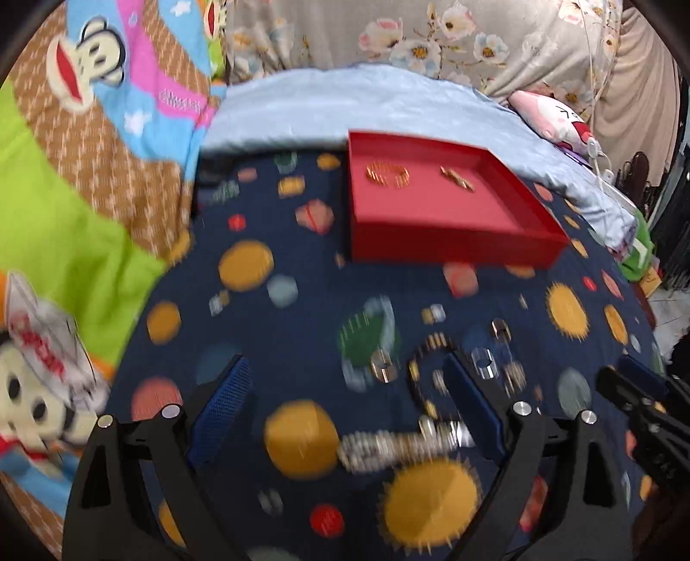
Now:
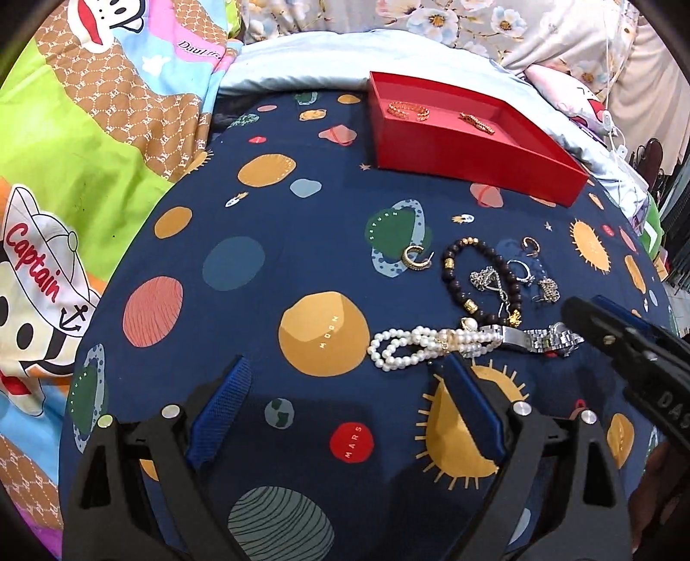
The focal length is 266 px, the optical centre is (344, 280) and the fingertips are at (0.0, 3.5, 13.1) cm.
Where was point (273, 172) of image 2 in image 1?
[252, 273]
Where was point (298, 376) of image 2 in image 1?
[282, 474]
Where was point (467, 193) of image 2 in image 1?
[440, 280]
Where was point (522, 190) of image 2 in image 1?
[498, 264]
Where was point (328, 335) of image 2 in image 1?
[305, 442]
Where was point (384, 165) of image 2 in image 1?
[358, 259]
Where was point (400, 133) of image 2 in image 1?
[374, 231]
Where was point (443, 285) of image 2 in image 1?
[407, 390]
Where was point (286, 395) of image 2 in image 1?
[274, 487]
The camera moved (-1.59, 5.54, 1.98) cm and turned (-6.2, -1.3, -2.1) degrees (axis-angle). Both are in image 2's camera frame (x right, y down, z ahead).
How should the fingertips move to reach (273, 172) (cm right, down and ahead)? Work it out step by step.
Match in image 1: (252, 273)
Lens distortion: too large to triangulate
Depth ≈ 21.1 cm
Right of the camera ≈ -6.2 cm
Down from the camera ≈ -9.4 cm
Offset = (right, down, depth) − fingertips = (-6.2, -9.4, 21.1) − (0.0, 3.5, 13.1) = (-6.2, -12.9, 8.0) cm
If I closed now, would that point be between the fingertips? no
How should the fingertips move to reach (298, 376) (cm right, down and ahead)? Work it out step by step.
Match in image 1: (282, 474)
Lens distortion: too large to triangulate
Depth ≈ 11.8 cm
Right of the camera ≈ -2.2 cm
Down from the camera ≈ 4.5 cm
Offset = (right, down, depth) − fingertips = (-2.2, 4.5, 11.8) − (0.0, 3.5, 13.1) = (-2.2, 1.0, -1.3) cm
If I closed now, would that point be between the fingertips? maybe
